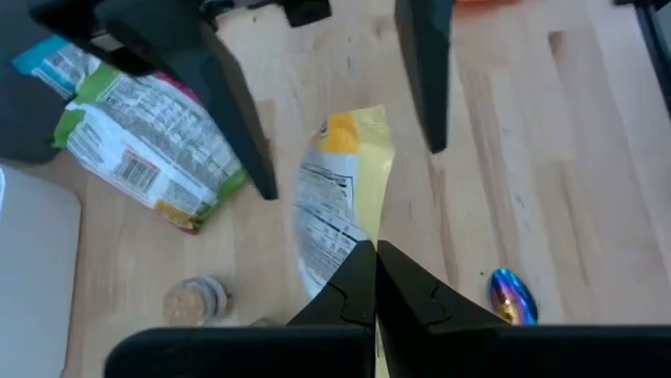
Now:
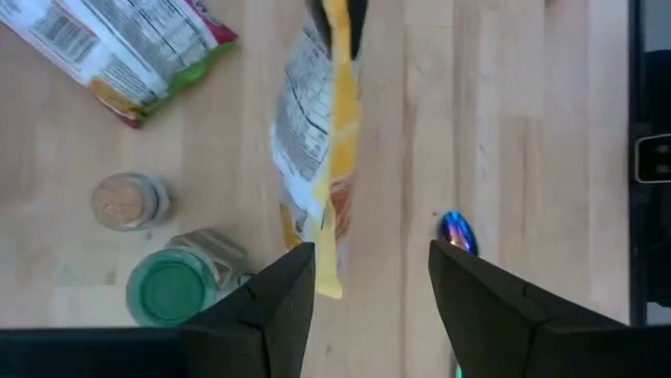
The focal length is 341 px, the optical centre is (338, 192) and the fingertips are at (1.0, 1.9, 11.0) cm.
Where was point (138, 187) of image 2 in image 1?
[198, 291]
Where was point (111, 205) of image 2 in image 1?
[178, 311]
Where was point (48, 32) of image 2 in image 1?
[124, 172]
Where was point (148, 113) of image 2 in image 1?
[202, 221]
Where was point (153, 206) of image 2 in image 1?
[213, 305]
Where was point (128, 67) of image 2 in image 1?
[183, 187]
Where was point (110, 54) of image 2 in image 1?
[169, 180]
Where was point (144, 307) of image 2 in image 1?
out of view
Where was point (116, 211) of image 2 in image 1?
[183, 316]
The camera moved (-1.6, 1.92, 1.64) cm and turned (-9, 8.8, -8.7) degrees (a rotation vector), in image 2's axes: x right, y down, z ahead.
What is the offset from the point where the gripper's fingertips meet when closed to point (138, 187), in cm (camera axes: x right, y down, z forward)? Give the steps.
Same point in image 1: (198, 291)
Lens distortion: small
Corrected for the turn = (198, 291) rotated by (9, -8.8, 8.7) degrees = (127, 214)
Shift in y = 214 - 187 = 27 px
Pixels from centre = 214 - 192 = 22 px
Depth = (focal length * move down - pixels from centre * move ahead) / shift = (341 * 1.92 - 22 * 1.64) / 27 = (654.72 - 36.08) / 27 = 618.64 / 27 = 22.9 cm
Right of the camera = (x - centre x) * depth / focal length = (138 - 338) * 22.9 / 341 = -13.4 cm
Down from the camera = (y - centre y) * depth / focal length = (187 - 192) * 22.9 / 341 = -0.3 cm
Offset = (right, down, depth) - fingertips = (-13.4, -0.3, 22.9) - (1.0, 1.9, 11.0) = (-14.4, -2.2, 11.9) cm
Between the fingers? no
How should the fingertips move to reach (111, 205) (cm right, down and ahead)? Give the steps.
Same point in image 1: (178, 311)
Lens distortion: small
Corrected for the turn = (178, 311) rotated by (9, -8.8, 8.7) degrees = (103, 231)
Shift in y = 231 - 205 = 26 px
Pixels from centre = 231 - 192 = 39 px
Depth = (focal length * move down - pixels from centre * move ahead) / shift = (341 * 1.92 - 39 * 1.64) / 26 = (654.72 - 63.96) / 26 = 590.76 / 26 = 22.7 cm
Right of the camera: about -15.3 cm
Down from the camera: about 0.9 cm
Offset = (right, down, depth) - fingertips = (-15.3, 0.9, 22.7) - (1.0, 1.9, 11.0) = (-16.3, -1.0, 11.7) cm
Between the fingers? no
